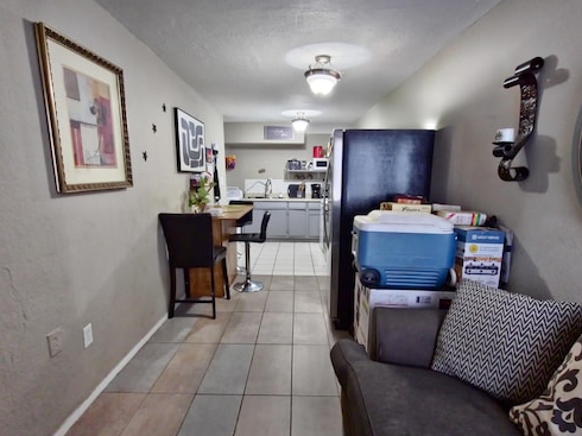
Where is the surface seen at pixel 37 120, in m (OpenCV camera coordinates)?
(-1.13, -0.43, 1.34)

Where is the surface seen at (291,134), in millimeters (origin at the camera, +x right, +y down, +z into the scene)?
(-3, -1566, 5898)

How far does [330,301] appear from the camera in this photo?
2596 millimetres

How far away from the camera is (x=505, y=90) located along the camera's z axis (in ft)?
5.68

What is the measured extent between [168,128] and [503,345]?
2.85 meters

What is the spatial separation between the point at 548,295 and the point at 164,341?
7.91 feet

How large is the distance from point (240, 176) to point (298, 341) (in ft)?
15.2

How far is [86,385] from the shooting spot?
1595 millimetres

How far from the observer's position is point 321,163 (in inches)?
233

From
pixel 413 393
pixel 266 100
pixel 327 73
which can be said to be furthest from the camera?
pixel 266 100

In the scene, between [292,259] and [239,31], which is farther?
[292,259]

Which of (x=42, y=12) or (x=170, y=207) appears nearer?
(x=42, y=12)

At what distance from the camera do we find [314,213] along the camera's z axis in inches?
223

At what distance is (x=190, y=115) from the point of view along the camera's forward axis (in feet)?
10.9

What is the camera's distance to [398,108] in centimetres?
348

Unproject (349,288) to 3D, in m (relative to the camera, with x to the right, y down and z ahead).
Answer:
(0.49, 0.59, 2.51)

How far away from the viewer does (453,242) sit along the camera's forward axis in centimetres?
162

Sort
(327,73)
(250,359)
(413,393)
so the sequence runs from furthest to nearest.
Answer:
1. (327,73)
2. (250,359)
3. (413,393)

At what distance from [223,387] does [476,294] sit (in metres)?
1.48

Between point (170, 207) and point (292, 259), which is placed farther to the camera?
point (292, 259)

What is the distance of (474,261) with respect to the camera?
1615 mm

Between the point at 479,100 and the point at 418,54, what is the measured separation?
85cm

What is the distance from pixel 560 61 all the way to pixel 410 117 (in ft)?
5.88
